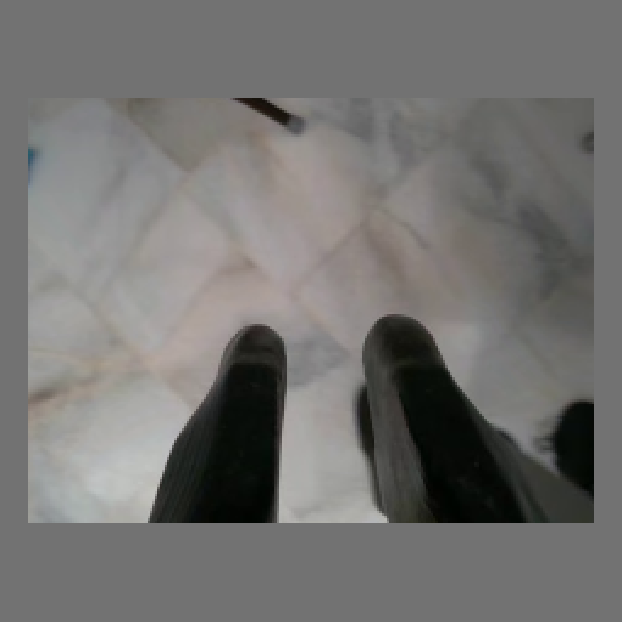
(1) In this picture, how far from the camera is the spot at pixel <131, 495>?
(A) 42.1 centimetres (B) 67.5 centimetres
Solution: (B) 67.5 centimetres
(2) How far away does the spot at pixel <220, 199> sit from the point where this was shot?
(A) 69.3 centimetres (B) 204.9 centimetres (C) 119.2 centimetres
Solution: (A) 69.3 centimetres
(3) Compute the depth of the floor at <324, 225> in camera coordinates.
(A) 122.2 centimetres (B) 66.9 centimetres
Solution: (B) 66.9 centimetres
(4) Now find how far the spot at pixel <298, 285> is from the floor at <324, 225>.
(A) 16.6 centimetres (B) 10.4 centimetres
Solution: (B) 10.4 centimetres
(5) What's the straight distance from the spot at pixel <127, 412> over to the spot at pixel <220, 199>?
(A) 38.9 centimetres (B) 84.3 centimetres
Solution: (A) 38.9 centimetres
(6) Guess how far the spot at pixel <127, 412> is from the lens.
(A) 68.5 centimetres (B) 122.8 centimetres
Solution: (A) 68.5 centimetres
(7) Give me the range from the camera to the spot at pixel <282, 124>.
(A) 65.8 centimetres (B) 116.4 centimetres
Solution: (A) 65.8 centimetres
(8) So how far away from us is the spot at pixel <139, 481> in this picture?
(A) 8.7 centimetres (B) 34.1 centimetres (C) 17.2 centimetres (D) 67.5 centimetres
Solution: (D) 67.5 centimetres
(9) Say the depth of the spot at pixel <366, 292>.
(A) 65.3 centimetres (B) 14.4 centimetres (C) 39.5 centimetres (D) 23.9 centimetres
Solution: (A) 65.3 centimetres
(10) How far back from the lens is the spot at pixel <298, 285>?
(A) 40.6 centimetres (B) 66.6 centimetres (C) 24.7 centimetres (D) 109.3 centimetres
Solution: (B) 66.6 centimetres
